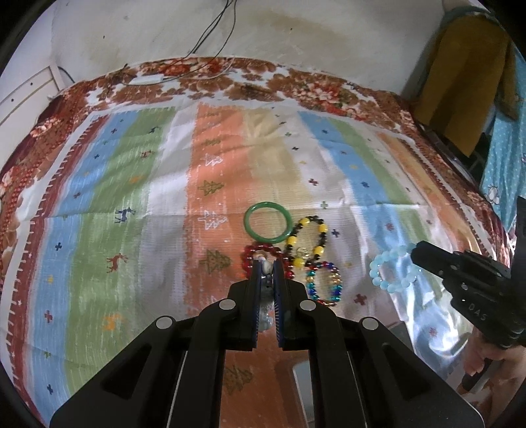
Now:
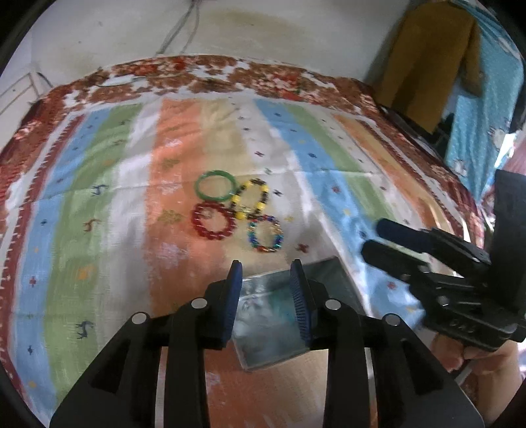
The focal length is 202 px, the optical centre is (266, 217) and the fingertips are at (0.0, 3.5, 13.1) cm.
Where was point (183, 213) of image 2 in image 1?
[231, 256]
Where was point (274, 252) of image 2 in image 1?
[333, 306]
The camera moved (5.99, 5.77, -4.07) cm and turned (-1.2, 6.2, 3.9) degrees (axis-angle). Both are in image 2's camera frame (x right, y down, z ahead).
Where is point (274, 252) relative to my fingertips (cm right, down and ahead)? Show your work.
Same point in image 1: (333, 306)
Lens distortion: too large to triangulate
Estimated depth ≈ 29.8 cm
Right of the camera = (x − centre x) × depth ÷ focal length = (274 − 266) × 29.8 ÷ 202 = 1.2 cm
Down from the camera = (y − centre y) × depth ÷ focal length = (252 − 217) × 29.8 ÷ 202 = 5.2 cm
From the fingertips = (right, down, depth) − fingertips = (1.2, 5.2, 29.8) − (0.0, 3.5, 13.1) = (1.2, 1.7, 16.7) cm
Between the fingers? no
